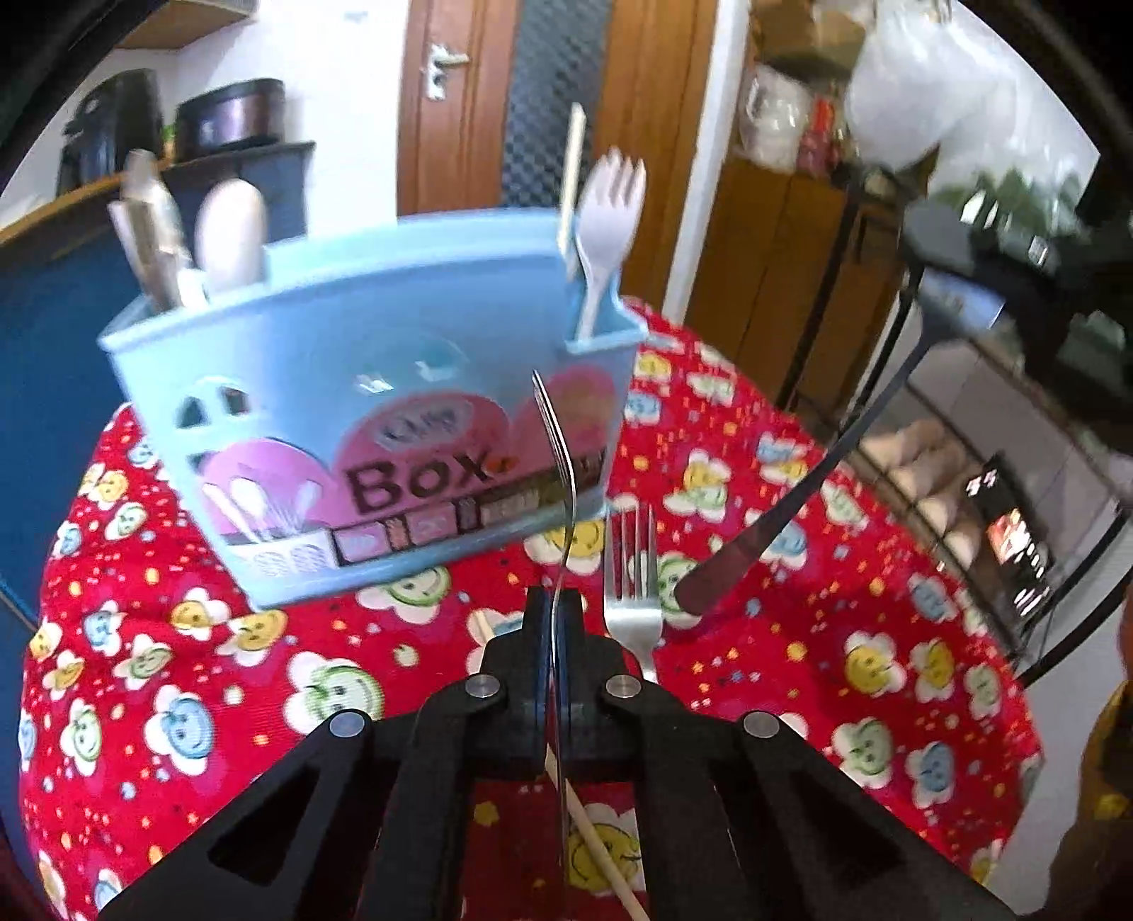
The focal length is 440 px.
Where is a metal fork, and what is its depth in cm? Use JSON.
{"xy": [635, 618], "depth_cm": 17.7}
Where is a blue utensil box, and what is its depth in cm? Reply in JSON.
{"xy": [344, 424], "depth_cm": 11.8}
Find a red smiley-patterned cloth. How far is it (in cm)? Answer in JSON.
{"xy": [891, 628], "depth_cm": 17.2}
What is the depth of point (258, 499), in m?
0.121
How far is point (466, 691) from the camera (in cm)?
7.5
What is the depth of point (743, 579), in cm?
19.4
